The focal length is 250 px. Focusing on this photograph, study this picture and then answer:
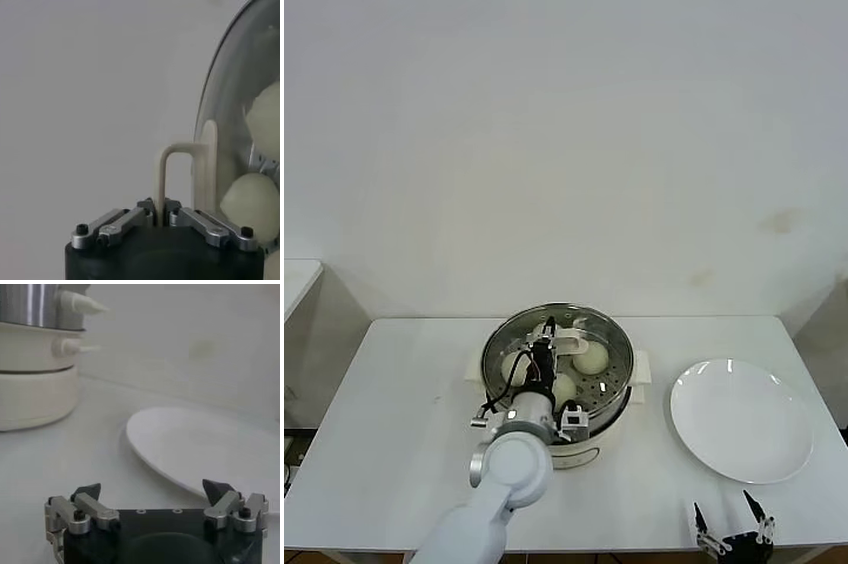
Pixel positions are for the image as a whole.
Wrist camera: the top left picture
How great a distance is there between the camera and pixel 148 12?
48.3 cm

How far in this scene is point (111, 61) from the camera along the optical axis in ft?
1.577

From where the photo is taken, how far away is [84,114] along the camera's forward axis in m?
0.478

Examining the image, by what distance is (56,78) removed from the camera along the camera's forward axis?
0.475 metres

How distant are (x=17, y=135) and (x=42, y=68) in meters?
0.135

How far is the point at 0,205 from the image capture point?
0.471 meters

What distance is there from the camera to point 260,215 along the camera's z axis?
0.237 meters

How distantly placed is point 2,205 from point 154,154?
0.985 feet

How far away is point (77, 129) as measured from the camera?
0.478 meters

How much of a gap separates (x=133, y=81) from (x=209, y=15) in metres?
0.202

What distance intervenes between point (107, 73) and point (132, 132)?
0.401 feet

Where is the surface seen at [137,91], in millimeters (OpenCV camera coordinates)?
(-5, -93, 482)

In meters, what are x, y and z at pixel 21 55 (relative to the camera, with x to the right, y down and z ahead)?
(-0.220, -0.158, 0.471)

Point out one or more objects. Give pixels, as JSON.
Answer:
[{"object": "cream bar handle", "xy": [205, 173]}]

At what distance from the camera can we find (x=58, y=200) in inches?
18.67
